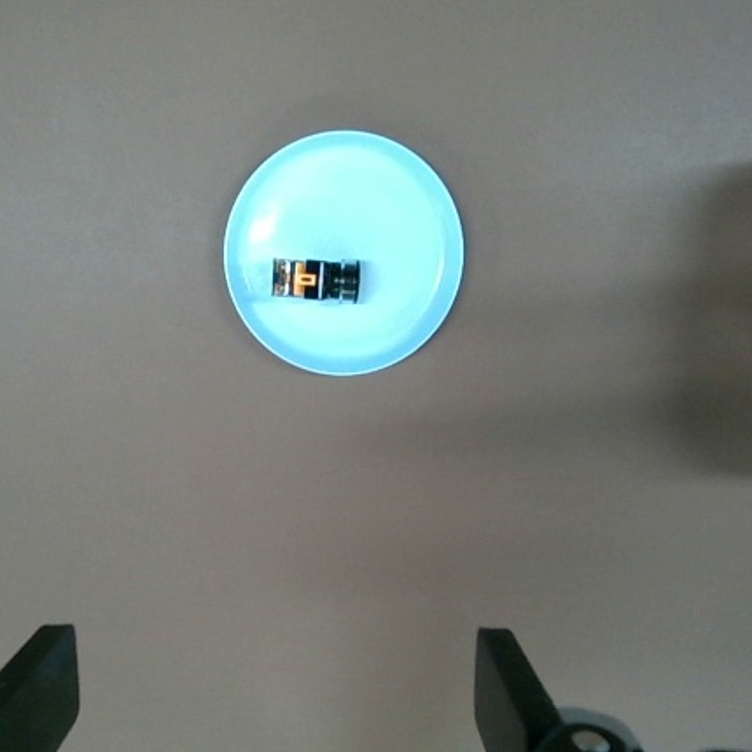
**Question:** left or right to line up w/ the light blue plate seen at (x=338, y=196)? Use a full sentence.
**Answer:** Relative to my fingers, the light blue plate seen at (x=338, y=196) is on my right.

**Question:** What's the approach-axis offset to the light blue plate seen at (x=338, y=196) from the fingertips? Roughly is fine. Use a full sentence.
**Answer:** The light blue plate seen at (x=338, y=196) lies ahead of the gripper tips, along the gripper axis, by 38 centimetres.

